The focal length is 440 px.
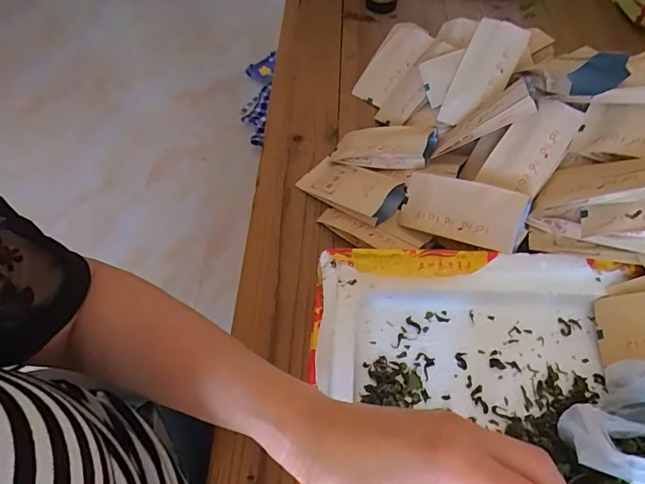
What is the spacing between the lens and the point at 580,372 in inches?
12.57

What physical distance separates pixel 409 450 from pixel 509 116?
0.296 metres

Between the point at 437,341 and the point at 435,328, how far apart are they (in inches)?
0.42

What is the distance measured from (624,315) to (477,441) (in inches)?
7.53

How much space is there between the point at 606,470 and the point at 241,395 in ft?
0.667

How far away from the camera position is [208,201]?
141.9 centimetres

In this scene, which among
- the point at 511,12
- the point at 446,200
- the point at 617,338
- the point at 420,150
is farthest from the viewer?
the point at 511,12

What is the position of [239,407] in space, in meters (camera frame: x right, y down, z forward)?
(-0.045, 0.090, 0.243)

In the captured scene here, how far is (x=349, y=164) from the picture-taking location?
0.454m

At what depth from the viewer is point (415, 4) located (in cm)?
66.0

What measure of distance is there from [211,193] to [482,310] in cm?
117.5

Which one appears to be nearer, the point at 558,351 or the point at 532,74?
the point at 558,351

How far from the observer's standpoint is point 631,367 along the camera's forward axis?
11.15 inches

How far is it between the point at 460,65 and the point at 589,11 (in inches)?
14.61

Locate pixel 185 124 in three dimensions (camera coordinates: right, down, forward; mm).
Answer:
(-393, -340, 1304)

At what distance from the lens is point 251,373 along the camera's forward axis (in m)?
0.263

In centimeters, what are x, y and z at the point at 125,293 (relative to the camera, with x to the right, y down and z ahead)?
(-13.2, 3.5, 30.8)

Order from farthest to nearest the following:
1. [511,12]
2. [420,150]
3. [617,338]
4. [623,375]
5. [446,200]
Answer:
[511,12], [420,150], [446,200], [617,338], [623,375]

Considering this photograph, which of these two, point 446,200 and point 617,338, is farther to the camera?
point 446,200

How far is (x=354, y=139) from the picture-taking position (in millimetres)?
477

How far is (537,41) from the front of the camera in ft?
1.559

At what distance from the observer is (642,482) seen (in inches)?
8.45

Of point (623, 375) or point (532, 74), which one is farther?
point (532, 74)
